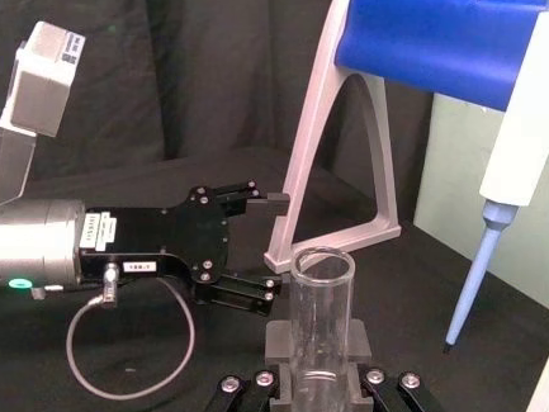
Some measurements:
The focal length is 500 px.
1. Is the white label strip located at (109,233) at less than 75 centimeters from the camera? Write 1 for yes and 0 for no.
1
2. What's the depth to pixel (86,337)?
about 42.4 centimeters
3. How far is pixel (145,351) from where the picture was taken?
about 41.1 centimeters
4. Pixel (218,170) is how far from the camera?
about 76.1 centimeters
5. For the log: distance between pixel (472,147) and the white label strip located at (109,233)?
about 72.3 centimeters
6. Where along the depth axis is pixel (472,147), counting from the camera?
about 87.7 centimeters
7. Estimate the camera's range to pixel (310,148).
about 47.6 centimeters
